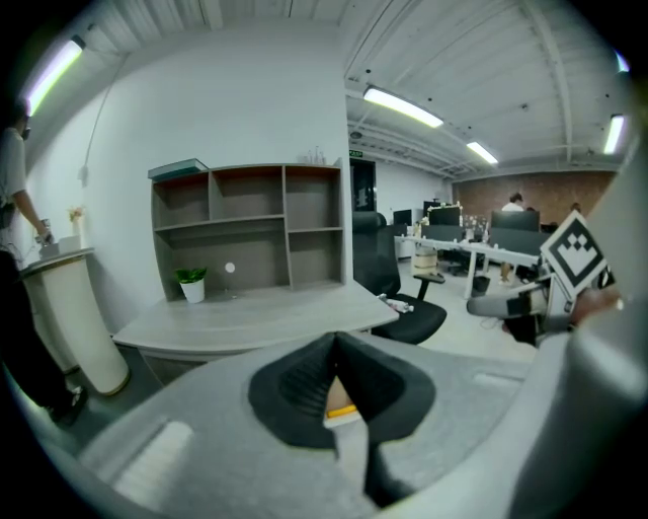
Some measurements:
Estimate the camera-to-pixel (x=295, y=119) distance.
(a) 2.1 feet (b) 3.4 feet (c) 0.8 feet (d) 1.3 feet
a
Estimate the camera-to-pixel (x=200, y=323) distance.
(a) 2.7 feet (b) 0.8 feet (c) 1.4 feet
c
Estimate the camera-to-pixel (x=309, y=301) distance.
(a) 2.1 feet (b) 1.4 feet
a
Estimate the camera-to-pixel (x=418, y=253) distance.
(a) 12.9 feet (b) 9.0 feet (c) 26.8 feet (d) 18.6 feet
b
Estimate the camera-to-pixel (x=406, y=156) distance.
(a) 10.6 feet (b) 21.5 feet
a
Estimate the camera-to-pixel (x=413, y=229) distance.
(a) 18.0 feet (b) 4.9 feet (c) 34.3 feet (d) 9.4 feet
d
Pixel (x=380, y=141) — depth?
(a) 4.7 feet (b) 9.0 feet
b
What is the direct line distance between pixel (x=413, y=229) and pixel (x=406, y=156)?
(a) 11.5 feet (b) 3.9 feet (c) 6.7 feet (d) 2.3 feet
c
